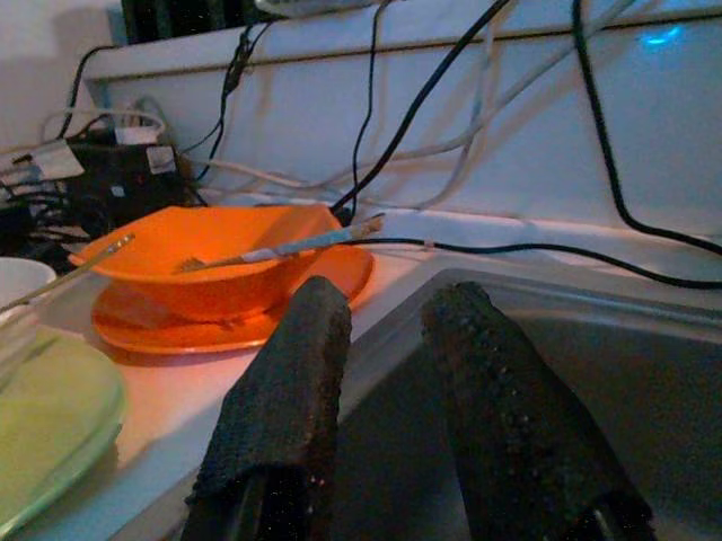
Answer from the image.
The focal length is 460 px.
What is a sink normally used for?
A sink is normally used for washing things such as dishes or hands.
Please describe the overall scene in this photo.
Two dark, textured gripper fingers reach over the edge of a metal sink set in a pale counter. To the left are brightly coloured dishes with thin brush-like tools resting on them. Black and white cables run along the white wall behind.
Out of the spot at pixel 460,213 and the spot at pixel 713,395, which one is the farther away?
It would be the spot at pixel 460,213.
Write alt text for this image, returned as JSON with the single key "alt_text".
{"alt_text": "Dark gripper fingers over the edge of a metal sink, with orange and green dishes on the counter and cables along a white wall"}
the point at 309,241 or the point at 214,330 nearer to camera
Pretty sure it's the point at 309,241.
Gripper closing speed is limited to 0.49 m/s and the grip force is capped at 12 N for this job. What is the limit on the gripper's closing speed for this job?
The gripper's closing speed is limited to 0.49 m/s.
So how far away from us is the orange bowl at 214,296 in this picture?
I'd estimate 279 millimeters.
